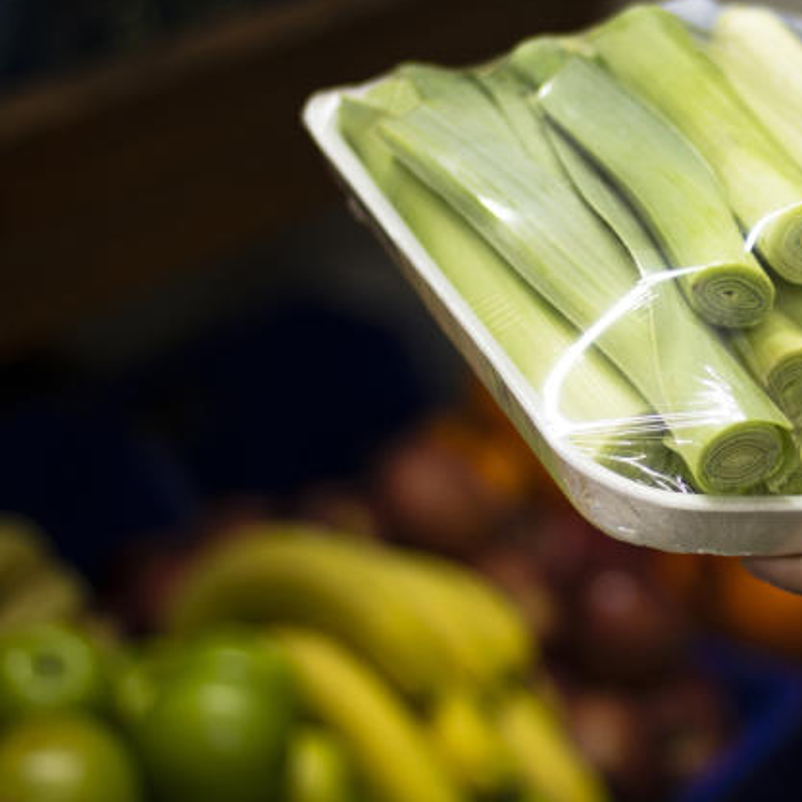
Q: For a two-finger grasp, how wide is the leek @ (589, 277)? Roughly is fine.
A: Something like 0.03 m.
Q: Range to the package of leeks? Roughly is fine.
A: Close to 0.78 m.
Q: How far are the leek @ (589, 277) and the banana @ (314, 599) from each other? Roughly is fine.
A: Best guess: 0.68 m.
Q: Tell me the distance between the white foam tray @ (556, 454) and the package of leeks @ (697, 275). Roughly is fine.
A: The distance is about 0.07 m.
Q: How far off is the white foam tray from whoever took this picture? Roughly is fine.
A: Somewhere near 0.76 m.
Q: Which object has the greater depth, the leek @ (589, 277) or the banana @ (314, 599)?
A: I think the banana.
